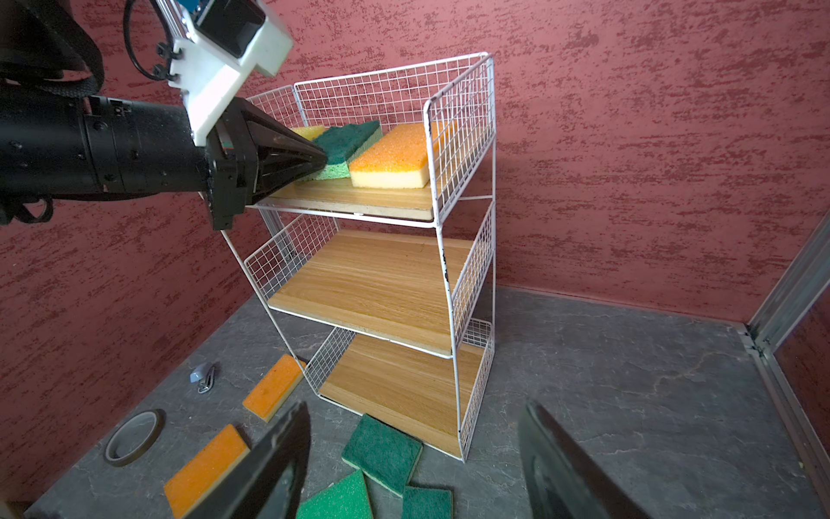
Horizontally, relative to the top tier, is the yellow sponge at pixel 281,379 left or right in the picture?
Left.
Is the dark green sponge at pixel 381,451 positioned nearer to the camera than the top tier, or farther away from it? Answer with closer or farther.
Farther.
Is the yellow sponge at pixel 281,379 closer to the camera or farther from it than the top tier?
Farther.
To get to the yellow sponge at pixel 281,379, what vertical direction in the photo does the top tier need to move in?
Down.
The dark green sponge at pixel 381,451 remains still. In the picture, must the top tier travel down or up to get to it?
Down.
